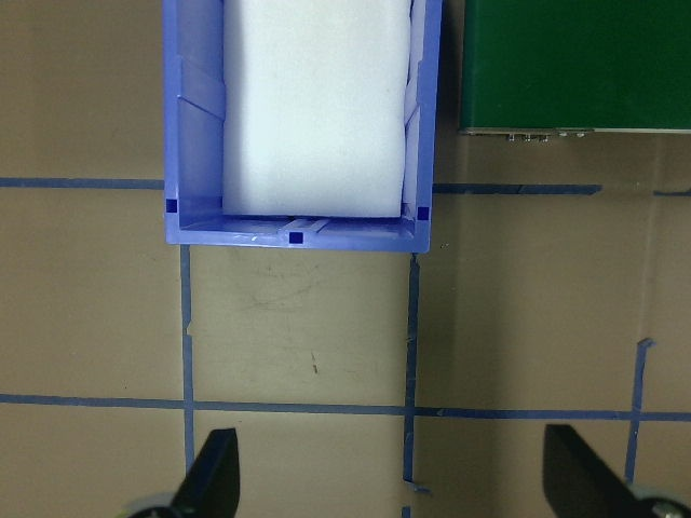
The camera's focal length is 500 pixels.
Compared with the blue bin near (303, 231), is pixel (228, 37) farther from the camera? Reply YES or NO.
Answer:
YES
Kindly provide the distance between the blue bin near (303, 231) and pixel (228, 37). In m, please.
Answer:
It's about 0.240m.
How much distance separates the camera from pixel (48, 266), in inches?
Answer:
Around 24.0in.
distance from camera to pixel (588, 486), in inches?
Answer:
Depth: 4.4in.
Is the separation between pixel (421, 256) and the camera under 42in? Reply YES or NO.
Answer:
YES
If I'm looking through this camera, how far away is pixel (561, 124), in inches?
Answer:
Depth: 18.1in.
